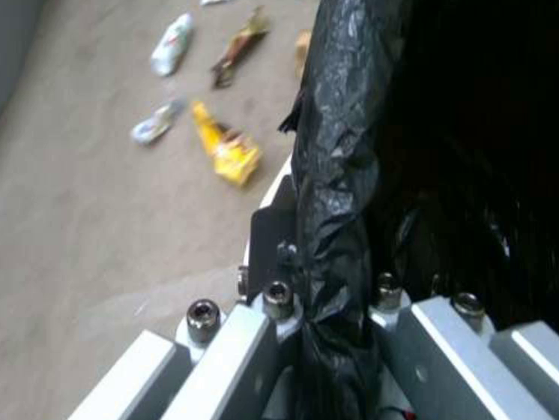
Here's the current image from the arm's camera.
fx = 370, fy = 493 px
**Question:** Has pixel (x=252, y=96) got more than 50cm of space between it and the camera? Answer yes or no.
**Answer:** Yes.

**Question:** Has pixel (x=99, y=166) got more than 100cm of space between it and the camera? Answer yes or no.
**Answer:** No.

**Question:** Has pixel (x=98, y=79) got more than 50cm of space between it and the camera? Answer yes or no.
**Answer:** Yes.

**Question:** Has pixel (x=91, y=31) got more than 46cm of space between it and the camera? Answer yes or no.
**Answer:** Yes.

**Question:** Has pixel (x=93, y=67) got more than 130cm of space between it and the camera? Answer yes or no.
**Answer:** No.

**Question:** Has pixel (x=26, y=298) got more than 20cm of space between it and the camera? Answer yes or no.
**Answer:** Yes.

